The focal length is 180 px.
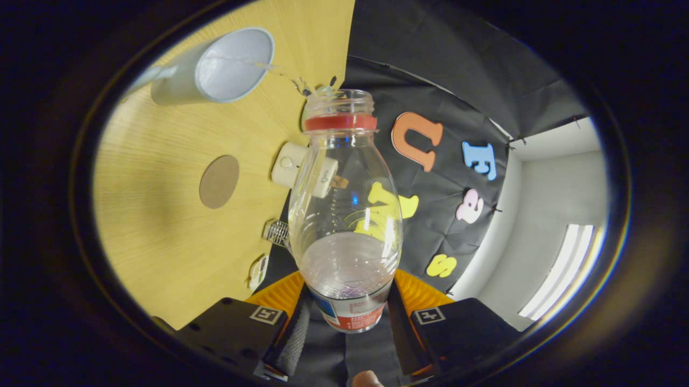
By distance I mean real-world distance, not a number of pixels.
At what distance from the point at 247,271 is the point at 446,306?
0.578 meters

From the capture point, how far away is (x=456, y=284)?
1.182m

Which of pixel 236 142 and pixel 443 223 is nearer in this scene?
pixel 236 142

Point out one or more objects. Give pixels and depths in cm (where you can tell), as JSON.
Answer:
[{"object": "round brown coaster", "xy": [219, 181], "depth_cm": 23.7}, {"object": "pale blue-white cup", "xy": [226, 66]}, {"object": "light wooden table", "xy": [156, 214]}]

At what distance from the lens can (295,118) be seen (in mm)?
422

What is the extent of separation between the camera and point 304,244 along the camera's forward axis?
8.1 cm

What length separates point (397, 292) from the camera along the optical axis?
95mm

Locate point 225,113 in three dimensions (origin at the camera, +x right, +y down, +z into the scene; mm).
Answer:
(-179, -143, 177)

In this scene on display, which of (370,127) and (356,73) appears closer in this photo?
(370,127)

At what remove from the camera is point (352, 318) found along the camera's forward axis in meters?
0.093

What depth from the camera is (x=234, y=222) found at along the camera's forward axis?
1.073 feet

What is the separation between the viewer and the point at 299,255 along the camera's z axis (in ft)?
0.280

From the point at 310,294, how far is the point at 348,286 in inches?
1.67

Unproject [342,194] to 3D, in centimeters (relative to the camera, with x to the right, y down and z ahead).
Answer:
(-0.3, -0.3, 7.4)

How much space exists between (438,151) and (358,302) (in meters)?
1.081

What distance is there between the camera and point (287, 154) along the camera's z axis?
426 millimetres

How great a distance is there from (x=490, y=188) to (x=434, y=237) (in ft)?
2.297
